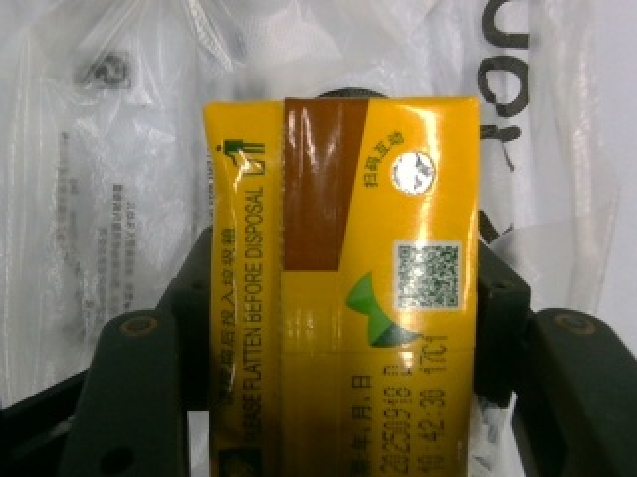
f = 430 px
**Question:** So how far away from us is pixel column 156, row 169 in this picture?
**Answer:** 0.174 m

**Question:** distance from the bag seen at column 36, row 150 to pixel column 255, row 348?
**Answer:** 0.143 m

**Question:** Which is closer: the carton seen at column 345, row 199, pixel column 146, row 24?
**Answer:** the carton seen at column 345, row 199

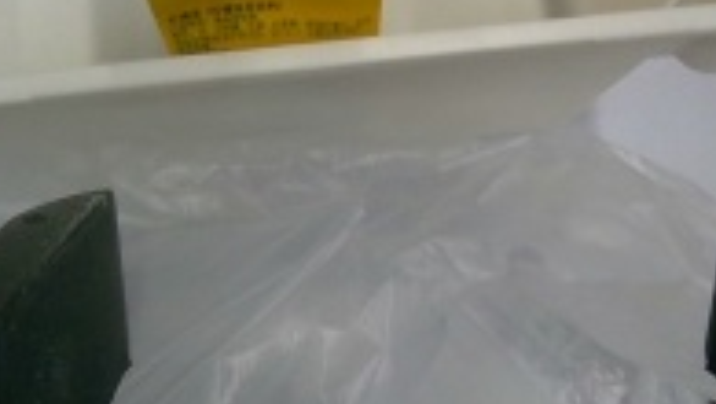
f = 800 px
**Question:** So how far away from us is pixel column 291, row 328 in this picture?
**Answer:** 0.159 m

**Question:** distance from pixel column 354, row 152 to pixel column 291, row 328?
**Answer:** 0.038 m

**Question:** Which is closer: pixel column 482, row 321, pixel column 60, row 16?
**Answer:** pixel column 482, row 321

